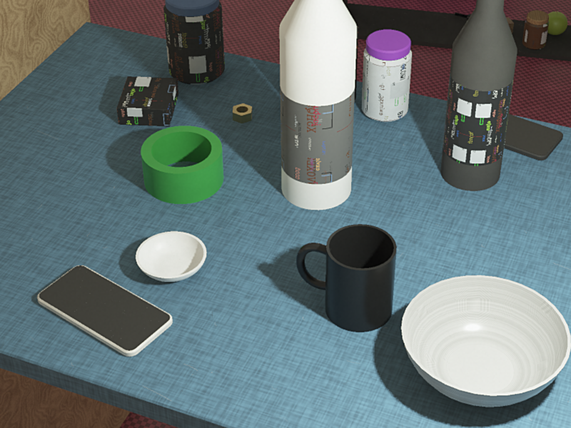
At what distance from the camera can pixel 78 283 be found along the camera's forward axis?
4.295 feet

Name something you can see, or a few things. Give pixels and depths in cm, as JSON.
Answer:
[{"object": "jar", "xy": [386, 75], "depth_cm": 151.1}, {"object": "nut", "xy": [242, 113], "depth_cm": 156.0}]

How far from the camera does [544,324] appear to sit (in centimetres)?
121.2

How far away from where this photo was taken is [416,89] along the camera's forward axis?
3.22 metres

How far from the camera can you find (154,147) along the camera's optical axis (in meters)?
1.46

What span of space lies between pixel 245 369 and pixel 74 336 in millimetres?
195

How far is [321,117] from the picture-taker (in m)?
1.33

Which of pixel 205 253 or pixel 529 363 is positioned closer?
pixel 529 363

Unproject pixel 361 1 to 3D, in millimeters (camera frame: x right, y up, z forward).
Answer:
(239, 671, 3612)

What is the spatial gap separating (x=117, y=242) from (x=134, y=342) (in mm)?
179

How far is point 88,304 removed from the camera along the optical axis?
1.28 metres

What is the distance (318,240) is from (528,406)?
335 millimetres

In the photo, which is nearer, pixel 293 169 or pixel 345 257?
pixel 345 257

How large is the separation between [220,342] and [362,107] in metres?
0.47

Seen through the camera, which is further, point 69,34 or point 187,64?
point 69,34

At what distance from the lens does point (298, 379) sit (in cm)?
120.4

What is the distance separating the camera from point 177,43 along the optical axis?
1599 mm

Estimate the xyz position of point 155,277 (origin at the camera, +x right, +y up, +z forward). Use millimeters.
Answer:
(-148, -72, 1300)
